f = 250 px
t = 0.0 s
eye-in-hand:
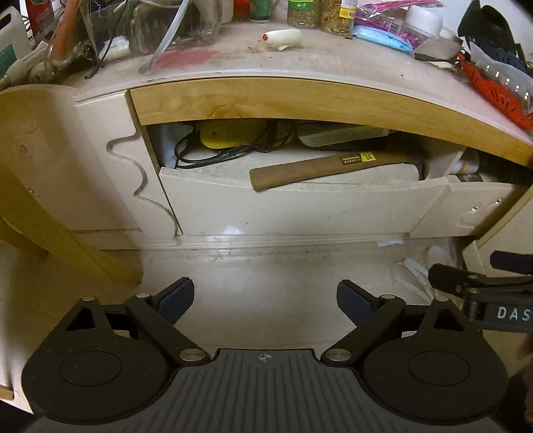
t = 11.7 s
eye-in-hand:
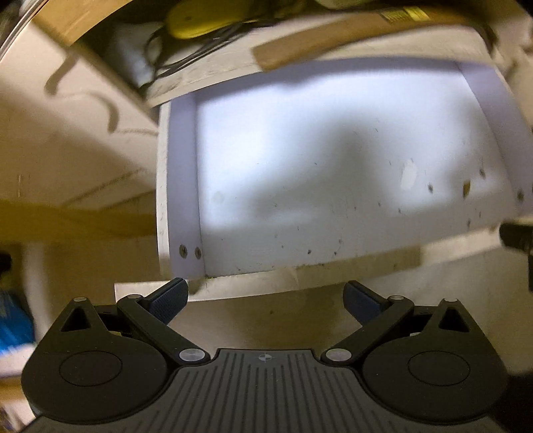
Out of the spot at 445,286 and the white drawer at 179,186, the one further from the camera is the spot at 445,286.
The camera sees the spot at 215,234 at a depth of 10.6 inches.
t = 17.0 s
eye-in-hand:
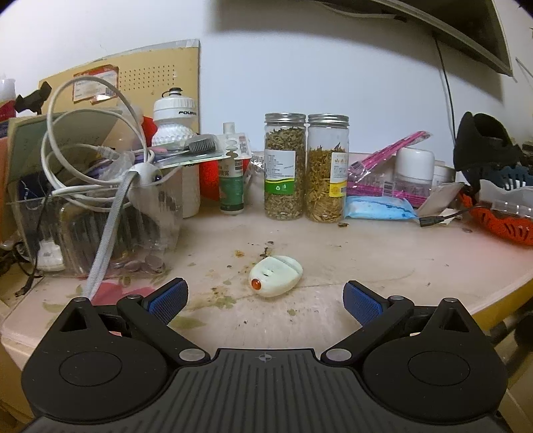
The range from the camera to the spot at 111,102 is 14.6 inches.
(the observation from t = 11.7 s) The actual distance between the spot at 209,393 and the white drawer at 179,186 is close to 8.7 inches.
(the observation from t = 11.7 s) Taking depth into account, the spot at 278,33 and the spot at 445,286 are 15.1 inches apart.
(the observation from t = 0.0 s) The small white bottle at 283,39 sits 8.5 inches from the camera.
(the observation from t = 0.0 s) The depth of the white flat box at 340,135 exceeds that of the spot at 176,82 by 6.3 inches.
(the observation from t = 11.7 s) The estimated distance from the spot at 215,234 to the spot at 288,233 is 3.1 inches.
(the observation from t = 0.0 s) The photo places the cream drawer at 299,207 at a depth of 14.7 inches.
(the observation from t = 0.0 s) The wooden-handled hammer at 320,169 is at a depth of 13.3 inches.
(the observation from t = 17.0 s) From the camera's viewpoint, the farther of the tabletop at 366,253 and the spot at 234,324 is the tabletop at 366,253.
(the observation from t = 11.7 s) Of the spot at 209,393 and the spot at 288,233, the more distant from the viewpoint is the spot at 288,233.
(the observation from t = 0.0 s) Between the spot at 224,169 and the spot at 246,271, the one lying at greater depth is the spot at 246,271.
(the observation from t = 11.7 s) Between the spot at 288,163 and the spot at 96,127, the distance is 8.5 inches.
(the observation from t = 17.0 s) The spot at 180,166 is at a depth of 10.0 inches.
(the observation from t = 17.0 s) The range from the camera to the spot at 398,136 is 19.7 inches.
